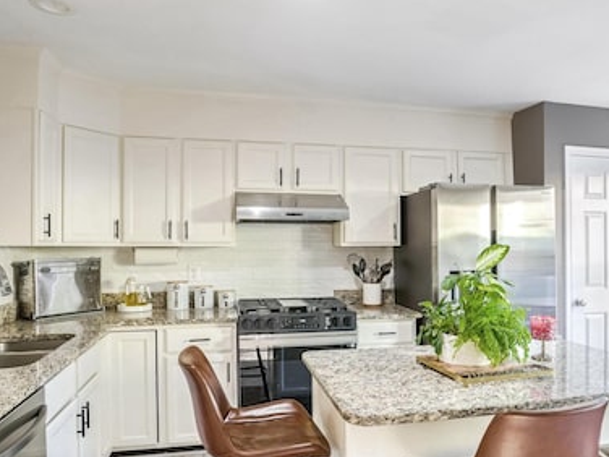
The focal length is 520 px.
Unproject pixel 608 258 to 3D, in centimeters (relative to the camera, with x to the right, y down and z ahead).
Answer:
(249, 24, 398)

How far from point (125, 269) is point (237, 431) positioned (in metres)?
2.39

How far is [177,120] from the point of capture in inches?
155

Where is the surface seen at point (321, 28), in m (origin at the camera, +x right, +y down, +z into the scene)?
(0.10, -1.04, 2.72)

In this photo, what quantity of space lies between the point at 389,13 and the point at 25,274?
282cm

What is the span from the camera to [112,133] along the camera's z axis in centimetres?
382

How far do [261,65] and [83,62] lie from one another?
1.10 meters

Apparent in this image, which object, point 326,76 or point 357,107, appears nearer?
point 326,76

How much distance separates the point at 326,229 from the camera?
4.29m

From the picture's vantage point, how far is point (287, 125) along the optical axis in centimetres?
404

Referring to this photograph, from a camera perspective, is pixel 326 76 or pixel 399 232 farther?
pixel 399 232

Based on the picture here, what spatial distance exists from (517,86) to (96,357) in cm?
324

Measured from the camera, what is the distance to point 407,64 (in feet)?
10.5

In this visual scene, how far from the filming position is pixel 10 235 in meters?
3.20

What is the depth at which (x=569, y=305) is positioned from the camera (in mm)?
3911

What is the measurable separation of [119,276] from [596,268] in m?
3.77

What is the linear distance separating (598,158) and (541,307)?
137 centimetres

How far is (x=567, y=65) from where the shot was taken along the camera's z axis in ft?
10.2

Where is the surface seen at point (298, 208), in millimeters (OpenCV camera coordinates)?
(-27, -146, 3779)

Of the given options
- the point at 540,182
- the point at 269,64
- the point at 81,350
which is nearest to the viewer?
the point at 81,350

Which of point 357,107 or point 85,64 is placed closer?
point 85,64

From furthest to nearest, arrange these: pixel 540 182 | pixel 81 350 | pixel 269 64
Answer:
pixel 540 182 → pixel 269 64 → pixel 81 350

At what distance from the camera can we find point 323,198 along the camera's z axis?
12.8ft
